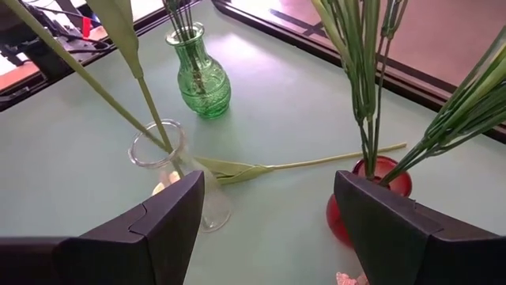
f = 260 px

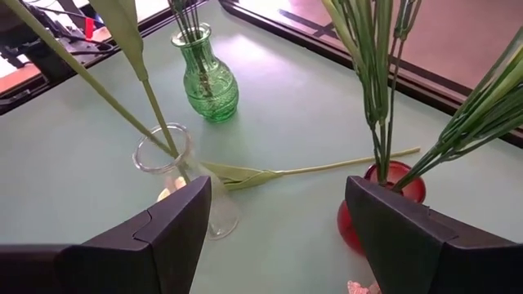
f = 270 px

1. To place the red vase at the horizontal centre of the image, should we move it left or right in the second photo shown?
Left
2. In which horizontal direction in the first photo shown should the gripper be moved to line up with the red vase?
Right
